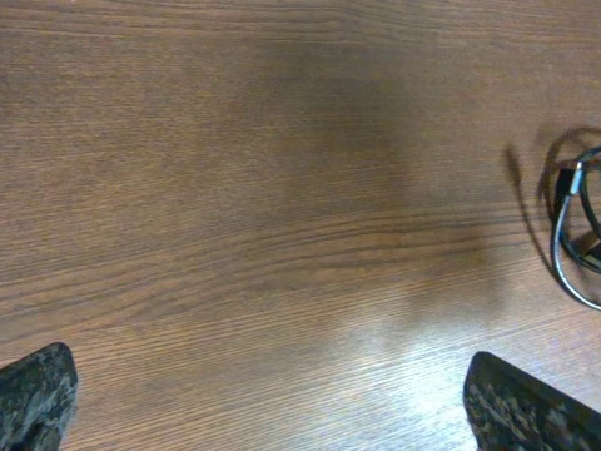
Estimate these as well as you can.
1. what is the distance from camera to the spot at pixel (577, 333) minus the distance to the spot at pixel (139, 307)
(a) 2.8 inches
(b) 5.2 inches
b
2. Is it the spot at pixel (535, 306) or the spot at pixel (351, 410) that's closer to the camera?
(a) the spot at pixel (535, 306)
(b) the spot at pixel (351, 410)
b
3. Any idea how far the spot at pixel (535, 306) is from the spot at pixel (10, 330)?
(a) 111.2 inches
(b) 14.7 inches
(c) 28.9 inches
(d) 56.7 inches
b
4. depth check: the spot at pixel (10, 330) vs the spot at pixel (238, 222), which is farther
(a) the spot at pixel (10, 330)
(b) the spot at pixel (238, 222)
b
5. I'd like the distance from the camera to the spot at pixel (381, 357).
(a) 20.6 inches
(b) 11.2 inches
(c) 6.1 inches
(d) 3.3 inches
b
